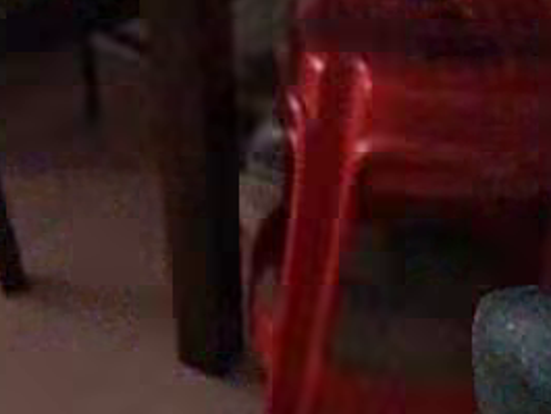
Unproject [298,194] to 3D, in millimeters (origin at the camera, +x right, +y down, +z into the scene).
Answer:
(20, -11, 810)

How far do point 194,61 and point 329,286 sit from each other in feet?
0.821

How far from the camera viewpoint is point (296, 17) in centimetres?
85.3

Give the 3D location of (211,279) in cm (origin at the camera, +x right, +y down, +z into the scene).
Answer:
(-7.3, 8.3, 95.2)

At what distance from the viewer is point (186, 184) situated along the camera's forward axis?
34.82 inches

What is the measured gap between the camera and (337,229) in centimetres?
79.2

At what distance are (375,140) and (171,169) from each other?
241 millimetres

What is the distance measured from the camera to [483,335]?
0.102 meters

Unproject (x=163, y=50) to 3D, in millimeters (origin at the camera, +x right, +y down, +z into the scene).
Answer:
(-107, -148, 802)

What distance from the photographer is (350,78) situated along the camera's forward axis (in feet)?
2.462

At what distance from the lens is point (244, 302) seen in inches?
41.26

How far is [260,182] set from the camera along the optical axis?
3.848ft

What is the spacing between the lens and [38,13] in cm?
99.5

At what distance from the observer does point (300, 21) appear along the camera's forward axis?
823mm
